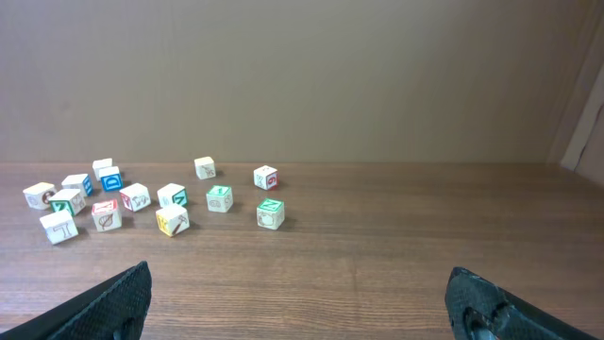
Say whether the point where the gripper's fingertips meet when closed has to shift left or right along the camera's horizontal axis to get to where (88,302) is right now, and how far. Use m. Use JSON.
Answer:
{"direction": "left", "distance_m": 0.048}

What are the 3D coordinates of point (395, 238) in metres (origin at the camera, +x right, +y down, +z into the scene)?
(0.130, 0.093, 0.410)

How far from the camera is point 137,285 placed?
0.287 feet

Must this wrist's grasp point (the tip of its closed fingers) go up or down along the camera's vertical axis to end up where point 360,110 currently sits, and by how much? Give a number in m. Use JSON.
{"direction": "up", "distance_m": 0.151}

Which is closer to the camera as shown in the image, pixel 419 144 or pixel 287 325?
pixel 287 325

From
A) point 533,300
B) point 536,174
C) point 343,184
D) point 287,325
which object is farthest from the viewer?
point 536,174

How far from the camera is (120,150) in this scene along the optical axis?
63.2 centimetres

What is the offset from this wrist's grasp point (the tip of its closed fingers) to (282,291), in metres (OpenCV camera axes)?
(-0.017, 0.097, 0.235)

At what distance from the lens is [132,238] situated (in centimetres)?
41.2

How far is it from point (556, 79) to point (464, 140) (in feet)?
0.63

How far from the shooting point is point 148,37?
0.54 m

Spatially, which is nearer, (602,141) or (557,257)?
(557,257)

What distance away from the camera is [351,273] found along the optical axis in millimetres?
352

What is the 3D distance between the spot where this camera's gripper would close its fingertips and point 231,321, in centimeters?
23.9

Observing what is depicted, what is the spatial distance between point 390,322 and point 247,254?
181 mm

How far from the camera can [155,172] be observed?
0.60 meters

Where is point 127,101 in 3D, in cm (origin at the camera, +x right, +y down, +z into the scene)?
(-33.2, -13.2, 59.0)

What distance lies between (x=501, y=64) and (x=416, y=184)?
0.28 m

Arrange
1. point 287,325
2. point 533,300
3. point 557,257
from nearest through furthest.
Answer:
point 287,325
point 533,300
point 557,257

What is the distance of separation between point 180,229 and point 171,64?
0.32m

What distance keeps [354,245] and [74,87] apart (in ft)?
1.93

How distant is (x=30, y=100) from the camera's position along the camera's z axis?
0.59 m

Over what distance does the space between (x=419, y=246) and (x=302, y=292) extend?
170mm

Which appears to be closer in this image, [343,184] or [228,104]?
[343,184]

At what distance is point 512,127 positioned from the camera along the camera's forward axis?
61.5 cm

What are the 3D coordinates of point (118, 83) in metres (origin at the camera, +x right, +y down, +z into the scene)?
(-0.342, -0.163, 0.576)

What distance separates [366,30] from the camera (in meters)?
0.54
